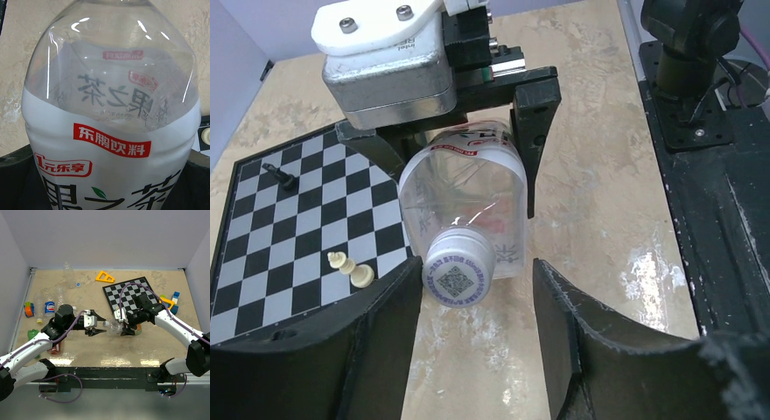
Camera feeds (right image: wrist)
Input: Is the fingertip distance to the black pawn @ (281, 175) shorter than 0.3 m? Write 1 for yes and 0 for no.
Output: 0
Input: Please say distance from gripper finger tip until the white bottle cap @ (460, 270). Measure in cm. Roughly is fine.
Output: 1 cm
